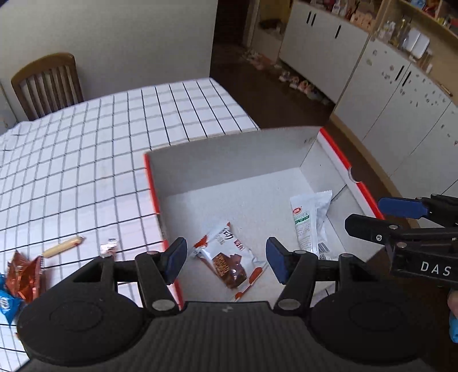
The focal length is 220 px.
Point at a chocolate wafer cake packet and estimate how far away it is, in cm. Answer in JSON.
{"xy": [231, 260], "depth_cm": 25.5}
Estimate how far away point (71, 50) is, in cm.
66.1
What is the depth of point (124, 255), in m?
0.264
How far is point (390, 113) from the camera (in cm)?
117.0
